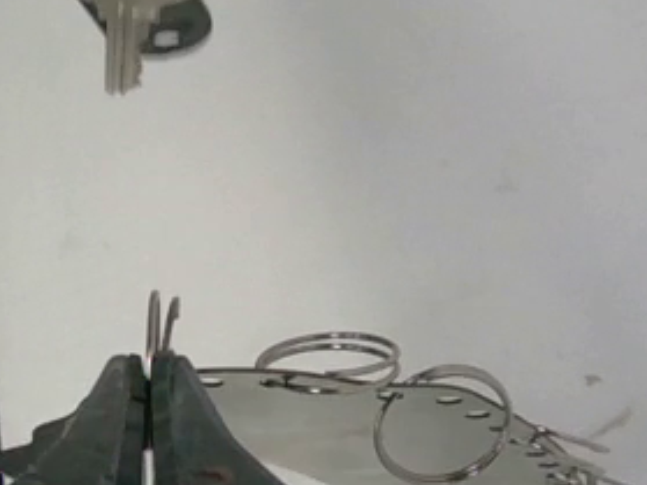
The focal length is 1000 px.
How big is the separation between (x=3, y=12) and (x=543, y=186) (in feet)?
0.960

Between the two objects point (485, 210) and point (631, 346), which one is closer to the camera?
point (631, 346)

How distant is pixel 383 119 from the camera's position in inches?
16.45

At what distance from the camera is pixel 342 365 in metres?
0.384

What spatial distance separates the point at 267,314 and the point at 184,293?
3.9cm

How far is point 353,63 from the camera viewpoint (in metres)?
0.432

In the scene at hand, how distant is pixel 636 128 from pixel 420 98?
81 millimetres

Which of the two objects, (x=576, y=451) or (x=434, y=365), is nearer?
(x=576, y=451)

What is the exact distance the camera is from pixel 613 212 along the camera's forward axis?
0.377m

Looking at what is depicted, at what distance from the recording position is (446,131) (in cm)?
40.8

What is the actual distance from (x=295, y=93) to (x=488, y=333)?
13.5cm

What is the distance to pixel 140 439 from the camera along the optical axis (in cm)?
10.8

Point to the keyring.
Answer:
(441,428)

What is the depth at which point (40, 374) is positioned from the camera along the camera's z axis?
0.420 metres

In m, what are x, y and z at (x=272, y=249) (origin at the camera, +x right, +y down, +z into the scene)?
(-0.022, 0.003, 0.410)

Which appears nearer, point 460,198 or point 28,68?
point 460,198

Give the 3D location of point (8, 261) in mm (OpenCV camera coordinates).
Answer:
(-146, 8, 448)

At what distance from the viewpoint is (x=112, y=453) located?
10.0 cm
